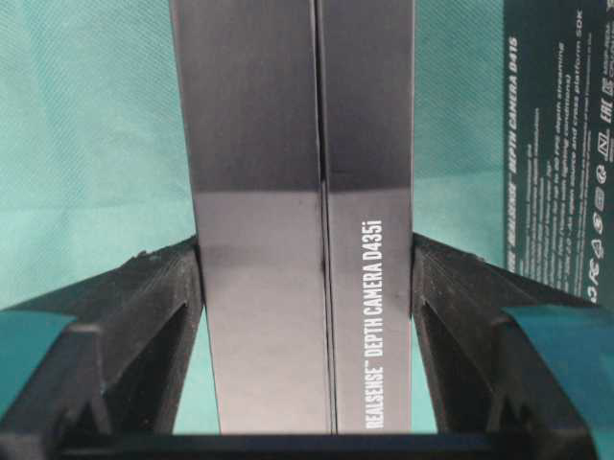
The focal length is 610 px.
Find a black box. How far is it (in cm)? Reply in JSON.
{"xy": [366, 34], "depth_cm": 13.0}
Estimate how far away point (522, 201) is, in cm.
23.6
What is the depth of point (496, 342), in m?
0.101
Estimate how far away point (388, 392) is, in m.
0.157
